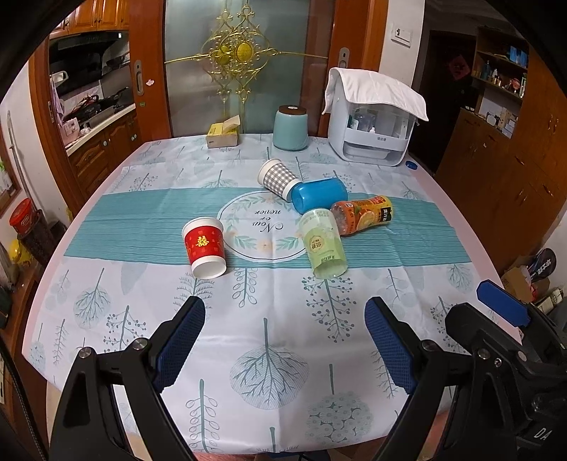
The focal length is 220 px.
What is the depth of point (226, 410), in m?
0.200
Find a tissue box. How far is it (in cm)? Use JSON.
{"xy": [223, 135], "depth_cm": 62.3}
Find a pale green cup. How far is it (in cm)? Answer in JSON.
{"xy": [323, 245], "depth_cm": 32.1}
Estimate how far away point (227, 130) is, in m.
0.634
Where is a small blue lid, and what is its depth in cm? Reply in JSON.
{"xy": [410, 165], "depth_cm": 68.3}
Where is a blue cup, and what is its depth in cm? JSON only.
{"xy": [319, 195], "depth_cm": 41.6}
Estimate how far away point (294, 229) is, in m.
0.417
